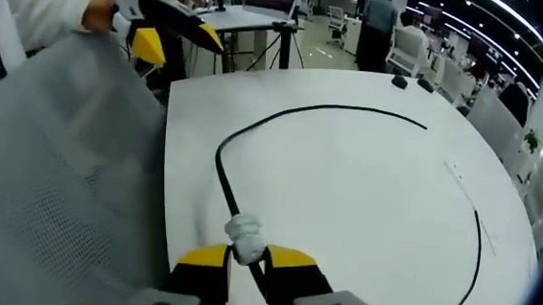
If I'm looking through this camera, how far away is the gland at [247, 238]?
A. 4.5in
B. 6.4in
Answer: A
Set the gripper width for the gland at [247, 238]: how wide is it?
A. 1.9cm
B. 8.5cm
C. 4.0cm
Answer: A
